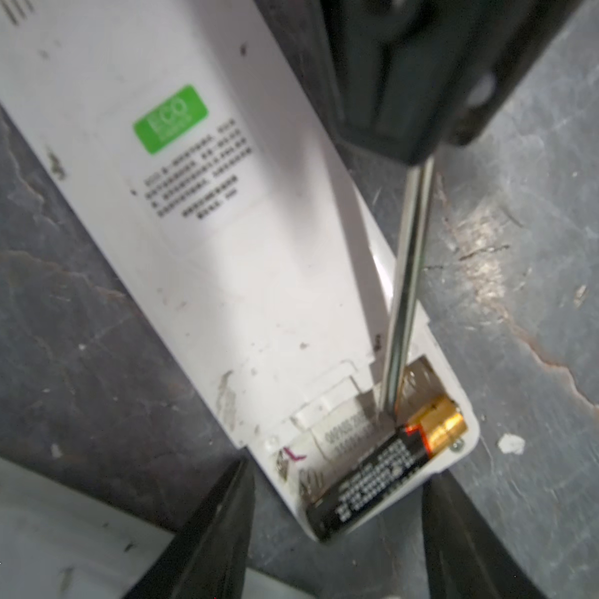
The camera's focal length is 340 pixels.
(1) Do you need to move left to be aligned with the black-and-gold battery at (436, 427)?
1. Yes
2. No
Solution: 2. No
